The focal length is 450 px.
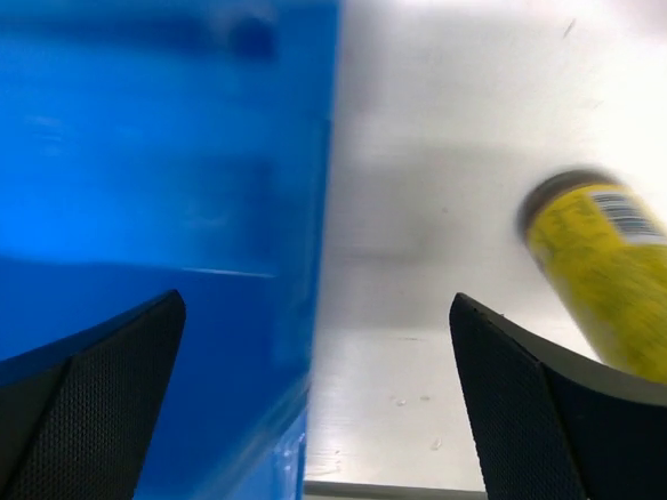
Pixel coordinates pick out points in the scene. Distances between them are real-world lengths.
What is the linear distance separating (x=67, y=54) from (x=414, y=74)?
12.5 cm

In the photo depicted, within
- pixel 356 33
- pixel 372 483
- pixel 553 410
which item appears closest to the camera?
pixel 553 410

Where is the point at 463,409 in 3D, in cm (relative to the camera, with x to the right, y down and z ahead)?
(8.1, 10.0, 27.7)

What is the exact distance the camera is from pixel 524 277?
21.6 centimetres

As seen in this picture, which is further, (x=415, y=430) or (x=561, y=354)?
(x=415, y=430)

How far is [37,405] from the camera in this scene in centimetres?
7.7

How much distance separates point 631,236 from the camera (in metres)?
0.144

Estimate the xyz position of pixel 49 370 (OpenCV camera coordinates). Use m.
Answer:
(-0.052, 0.022, 0.080)

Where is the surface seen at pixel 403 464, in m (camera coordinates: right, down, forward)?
(0.050, 0.152, 0.315)

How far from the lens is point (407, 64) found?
0.530ft

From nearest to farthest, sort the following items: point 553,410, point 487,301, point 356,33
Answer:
point 553,410 < point 356,33 < point 487,301

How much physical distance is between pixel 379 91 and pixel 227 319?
11.3 cm

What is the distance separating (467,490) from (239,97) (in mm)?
324

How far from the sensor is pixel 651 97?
0.166 metres

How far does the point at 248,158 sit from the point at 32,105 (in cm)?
8.4

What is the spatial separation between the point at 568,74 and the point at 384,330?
14.4 cm

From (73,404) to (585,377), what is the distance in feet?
0.318

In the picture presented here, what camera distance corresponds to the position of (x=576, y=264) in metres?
0.152

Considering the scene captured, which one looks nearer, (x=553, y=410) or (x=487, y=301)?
(x=553, y=410)

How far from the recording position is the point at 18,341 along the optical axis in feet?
0.578

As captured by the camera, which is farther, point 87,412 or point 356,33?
point 356,33

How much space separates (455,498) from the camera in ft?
1.131

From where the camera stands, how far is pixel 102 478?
0.098 meters
